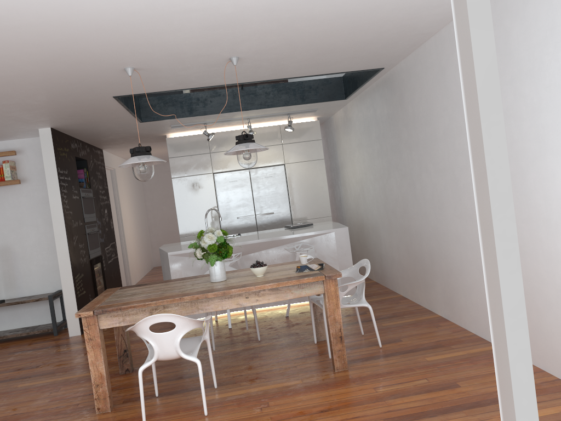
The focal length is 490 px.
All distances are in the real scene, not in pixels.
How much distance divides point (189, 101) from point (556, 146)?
4543 millimetres

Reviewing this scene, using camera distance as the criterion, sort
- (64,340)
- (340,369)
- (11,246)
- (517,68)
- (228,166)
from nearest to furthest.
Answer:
(517,68)
(340,369)
(64,340)
(11,246)
(228,166)

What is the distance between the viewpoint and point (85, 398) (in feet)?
12.3

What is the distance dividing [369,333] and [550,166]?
224 cm

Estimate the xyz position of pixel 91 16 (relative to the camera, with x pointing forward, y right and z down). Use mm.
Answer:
(2758, -1072, -1103)

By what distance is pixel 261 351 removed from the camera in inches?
171

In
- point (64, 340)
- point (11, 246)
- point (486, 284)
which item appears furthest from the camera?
point (11, 246)

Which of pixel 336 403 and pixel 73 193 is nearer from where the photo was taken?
pixel 336 403

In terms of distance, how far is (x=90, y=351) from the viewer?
3.40m

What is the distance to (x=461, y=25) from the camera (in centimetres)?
175

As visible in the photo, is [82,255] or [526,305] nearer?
[526,305]

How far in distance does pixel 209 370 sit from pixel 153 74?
2.52 metres

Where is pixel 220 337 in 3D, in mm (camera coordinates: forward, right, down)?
(4930, -609, 1293)

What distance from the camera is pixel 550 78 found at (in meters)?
2.74

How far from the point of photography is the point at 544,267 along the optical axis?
302cm

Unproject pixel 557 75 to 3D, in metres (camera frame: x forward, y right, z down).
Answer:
(2.68, 1.53, -0.74)

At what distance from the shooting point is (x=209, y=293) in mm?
3457

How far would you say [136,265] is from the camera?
9800 mm

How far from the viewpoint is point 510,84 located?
3113mm

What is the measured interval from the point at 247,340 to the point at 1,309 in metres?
3.62

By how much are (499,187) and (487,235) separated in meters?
0.18

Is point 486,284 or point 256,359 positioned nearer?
point 486,284

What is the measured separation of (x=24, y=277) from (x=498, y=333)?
6109 mm
